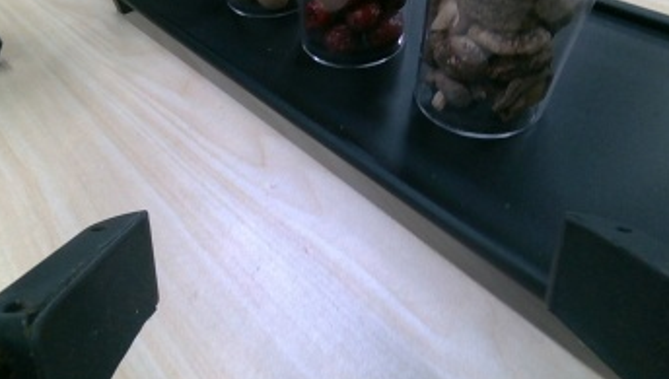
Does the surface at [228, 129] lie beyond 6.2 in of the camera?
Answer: yes
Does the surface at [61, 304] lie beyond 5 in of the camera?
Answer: no
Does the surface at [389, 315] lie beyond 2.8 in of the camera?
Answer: yes
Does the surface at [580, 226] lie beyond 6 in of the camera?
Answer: no
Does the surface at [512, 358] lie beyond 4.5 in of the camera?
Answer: yes
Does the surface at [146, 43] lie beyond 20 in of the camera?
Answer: no
